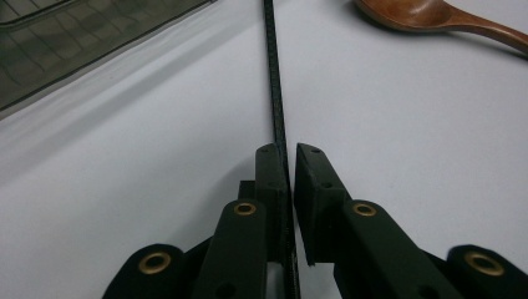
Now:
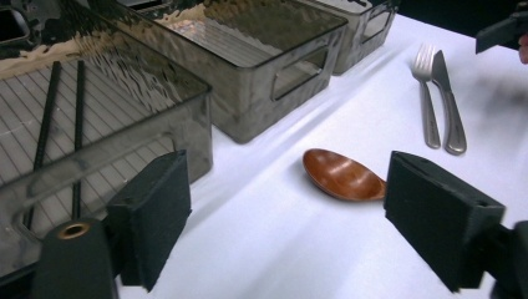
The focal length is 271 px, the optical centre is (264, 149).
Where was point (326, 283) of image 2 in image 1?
[375, 119]
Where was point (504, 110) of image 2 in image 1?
out of view
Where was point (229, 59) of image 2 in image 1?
out of view
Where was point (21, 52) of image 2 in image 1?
out of view
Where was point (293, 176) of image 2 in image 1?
[332, 5]
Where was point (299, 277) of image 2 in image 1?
[340, 111]
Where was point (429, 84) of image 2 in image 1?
out of view
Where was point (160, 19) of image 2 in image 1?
out of view
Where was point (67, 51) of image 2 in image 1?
out of view
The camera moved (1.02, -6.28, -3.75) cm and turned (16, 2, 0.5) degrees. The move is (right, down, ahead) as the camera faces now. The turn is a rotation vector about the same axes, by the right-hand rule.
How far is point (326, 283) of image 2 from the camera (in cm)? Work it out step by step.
Same point in image 1: (375, 119)
Lens distortion: small
With the camera's turn undone = (375, 119) rotated by (-16, -2, -0.5) degrees = (365, 194)
Disparity in y = 194 - 283 = -89 px
Pixels from centre = 194 - 149 = 45 px
Depth = (focal length * move down - pixels from centre * move ahead) / disparity = (271 * (-6.28) - 45 * (-3.75)) / (-89) = (-1701.88 - (-168.75)) / (-89) = -1533.13 / (-89) = 17.2 cm
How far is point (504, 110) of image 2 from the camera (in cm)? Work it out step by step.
Same point in image 1: out of view, so can't triangulate
Depth: about 32.0 cm
